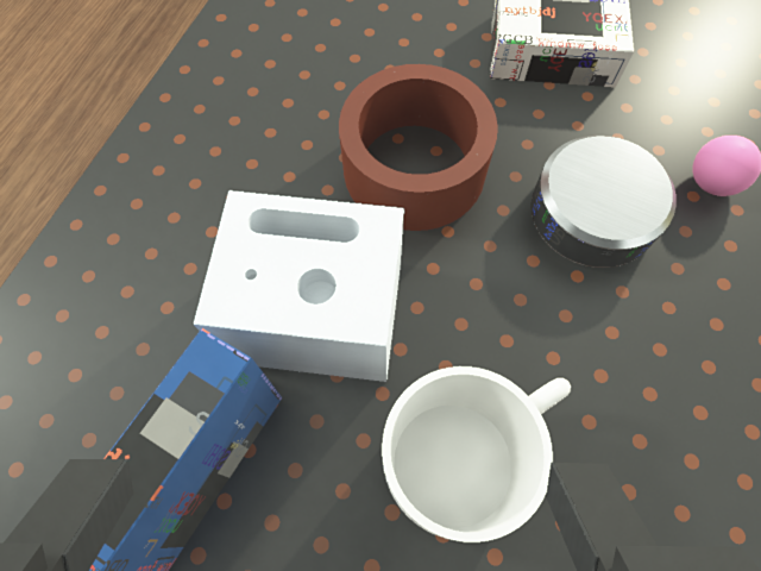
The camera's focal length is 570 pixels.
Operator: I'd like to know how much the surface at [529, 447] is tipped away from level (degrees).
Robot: 89
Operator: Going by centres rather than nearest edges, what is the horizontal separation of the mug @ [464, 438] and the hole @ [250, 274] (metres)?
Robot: 0.14
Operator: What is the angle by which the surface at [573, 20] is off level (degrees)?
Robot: 0
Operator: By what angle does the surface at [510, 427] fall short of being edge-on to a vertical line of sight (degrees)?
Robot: 3
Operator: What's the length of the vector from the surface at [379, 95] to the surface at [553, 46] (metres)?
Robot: 0.13
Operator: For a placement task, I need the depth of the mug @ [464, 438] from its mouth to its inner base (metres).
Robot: 0.06
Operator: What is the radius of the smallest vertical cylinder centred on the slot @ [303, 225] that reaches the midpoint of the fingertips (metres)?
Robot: 0.15
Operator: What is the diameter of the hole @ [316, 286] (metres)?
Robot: 0.02
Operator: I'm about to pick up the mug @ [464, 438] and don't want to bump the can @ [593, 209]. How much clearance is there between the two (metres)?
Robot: 0.09
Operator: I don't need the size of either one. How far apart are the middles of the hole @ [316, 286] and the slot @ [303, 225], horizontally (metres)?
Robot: 0.04
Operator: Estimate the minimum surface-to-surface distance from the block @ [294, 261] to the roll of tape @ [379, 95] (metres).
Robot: 0.03
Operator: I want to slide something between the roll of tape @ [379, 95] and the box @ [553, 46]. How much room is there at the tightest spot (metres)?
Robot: 0.05
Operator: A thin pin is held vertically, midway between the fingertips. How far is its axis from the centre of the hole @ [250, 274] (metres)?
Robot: 0.13
